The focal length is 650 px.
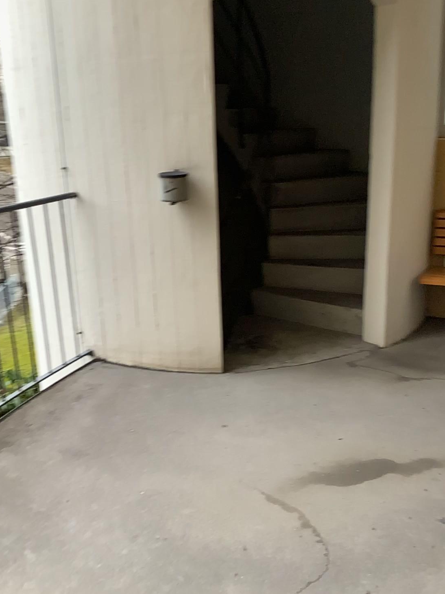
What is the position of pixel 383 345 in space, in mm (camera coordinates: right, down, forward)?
(1027, 305, 4127)

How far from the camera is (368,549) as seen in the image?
7.18 feet

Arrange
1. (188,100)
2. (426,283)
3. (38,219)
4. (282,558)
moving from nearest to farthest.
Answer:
1. (282,558)
2. (188,100)
3. (38,219)
4. (426,283)

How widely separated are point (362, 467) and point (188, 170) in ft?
5.69

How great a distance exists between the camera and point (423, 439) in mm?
2913

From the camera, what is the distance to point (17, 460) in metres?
2.81

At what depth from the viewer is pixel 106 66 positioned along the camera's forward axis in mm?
3395

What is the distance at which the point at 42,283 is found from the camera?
3979 millimetres

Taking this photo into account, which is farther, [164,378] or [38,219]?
[38,219]

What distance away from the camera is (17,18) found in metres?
3.61

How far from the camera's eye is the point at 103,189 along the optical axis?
3599 millimetres

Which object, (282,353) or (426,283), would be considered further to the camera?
(426,283)

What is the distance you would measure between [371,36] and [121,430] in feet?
8.36

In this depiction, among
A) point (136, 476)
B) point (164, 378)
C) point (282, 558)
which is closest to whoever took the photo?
point (282, 558)

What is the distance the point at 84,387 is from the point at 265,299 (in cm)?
168

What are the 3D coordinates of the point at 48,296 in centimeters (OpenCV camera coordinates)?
(-107, -1, 399)

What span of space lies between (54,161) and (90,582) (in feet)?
8.07

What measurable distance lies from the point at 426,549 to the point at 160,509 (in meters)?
0.96

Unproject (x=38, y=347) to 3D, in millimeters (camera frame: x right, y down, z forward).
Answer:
(-1133, 314, 4007)

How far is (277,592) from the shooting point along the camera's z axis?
200 cm

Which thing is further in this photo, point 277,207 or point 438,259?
point 277,207

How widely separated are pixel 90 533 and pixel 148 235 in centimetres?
175

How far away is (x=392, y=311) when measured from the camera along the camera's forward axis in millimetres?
4221
